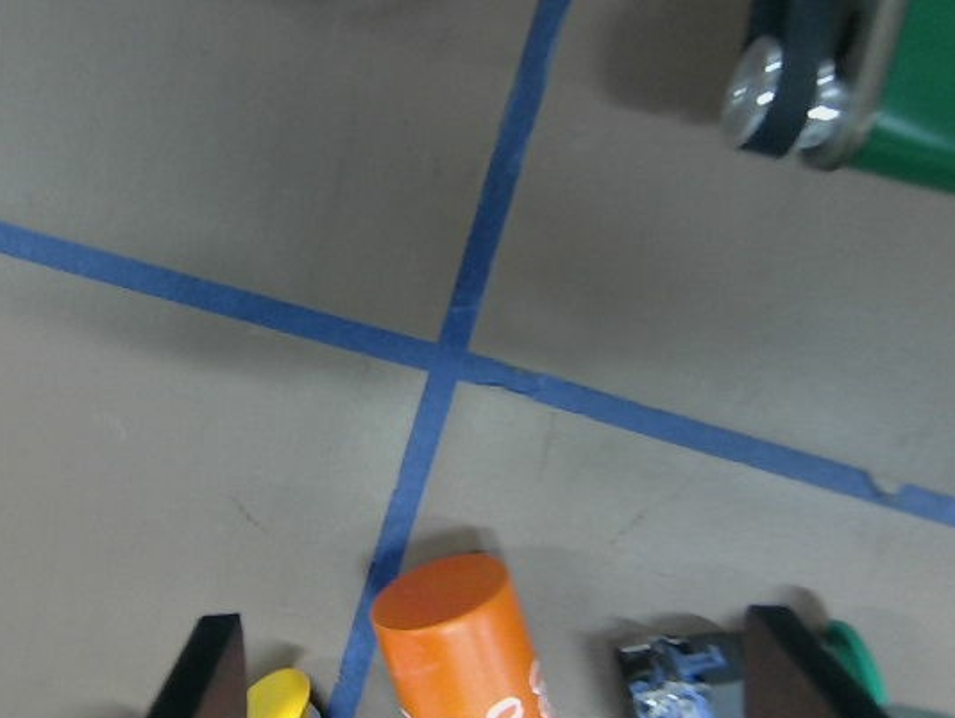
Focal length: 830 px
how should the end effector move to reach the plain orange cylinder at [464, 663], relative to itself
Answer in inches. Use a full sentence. To land the fingertips on the plain orange cylinder at [464, 663], translate the gripper 0.0 inches to the left, 1.9 inches down and 3.1 inches forward.
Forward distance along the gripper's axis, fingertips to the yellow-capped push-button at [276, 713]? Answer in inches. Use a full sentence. Counting only the direction the gripper points, the yellow-capped push-button at [276, 713] is ahead of the jaw tips by 3.9 inches.
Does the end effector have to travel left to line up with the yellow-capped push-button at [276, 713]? Yes
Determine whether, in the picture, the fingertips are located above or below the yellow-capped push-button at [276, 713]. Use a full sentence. In the picture, the fingertips are above the yellow-capped push-button at [276, 713].
